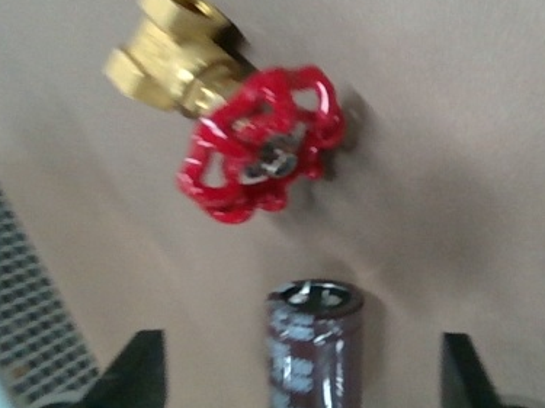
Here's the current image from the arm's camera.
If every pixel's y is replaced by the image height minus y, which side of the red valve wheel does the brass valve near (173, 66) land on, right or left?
Left
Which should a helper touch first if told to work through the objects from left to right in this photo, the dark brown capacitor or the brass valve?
The brass valve
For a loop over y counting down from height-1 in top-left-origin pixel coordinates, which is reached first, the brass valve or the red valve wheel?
The red valve wheel
